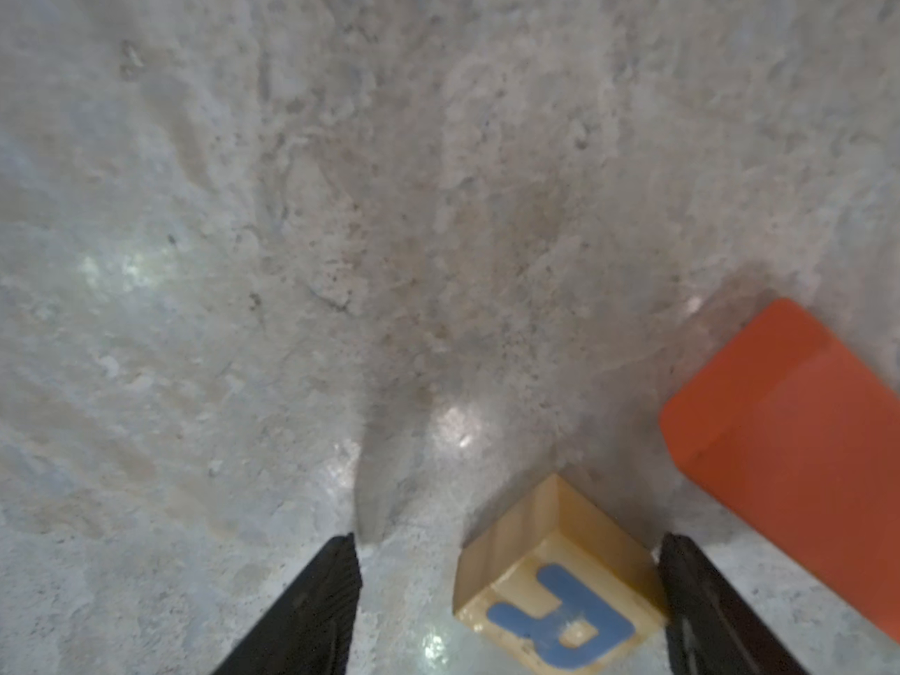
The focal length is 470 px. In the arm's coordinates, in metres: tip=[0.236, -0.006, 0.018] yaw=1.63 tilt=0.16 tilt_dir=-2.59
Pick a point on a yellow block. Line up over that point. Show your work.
Yellow block: pixel (560, 590)
Going straight down, the gripper lands at: (499, 566)
Offset right in the image ≈ 0.011 m
Offset up in the image ≈ 0.004 m
Image right, in the arm's axes = (cos(yaw), sin(yaw)) = (cos(1.63), sin(1.63)) = (-0.059, 0.998)
Image up, in the arm's axes = (-sin(yaw), cos(yaw)) = (-0.998, -0.059)
Move = offset right × image right + offset up × image up = 0.011 × (-0.059, 0.998) + 0.004 × (-0.998, -0.059) = (-0.005, 0.011) m
Target = tip + move = (0.236, -0.006) + (-0.005, 0.011) = (0.231, 0.005) m
Length of the move = √((-0.005)² + 0.011²) = 0.012 m
Lined up to begin with (within 0.02 m)? 0.012 < 0.02, so yes
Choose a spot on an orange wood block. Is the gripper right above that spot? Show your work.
Orange wood block: pixel (788, 430)
Going straight down, the gripper lands at: (499, 566)
Offset right in the image ≈ 0.044 m
Offset up in the image ≈ 0.037 m
Image right, in the arm's axes = (cos(yaw), sin(yaw)) = (cos(1.63), sin(1.63)) = (-0.059, 0.998)
Image up, in the arm's axes = (-sin(yaw), cos(yaw)) = (-0.998, -0.059)
Move = offset right × image right + offset up × image up = 0.044 × (-0.059, 0.998) + 0.037 × (-0.998, -0.059) = (-0.040, 0.042) m
Target = tip + move = (0.236, -0.006) + (-0.040, 0.042) = (0.196, 0.036) m
Length of the move = √((-0.040)² + 0.042²) = 0.058 m
Lined up (within 0.02 m)? 0.058 ≥ 0.02, so no
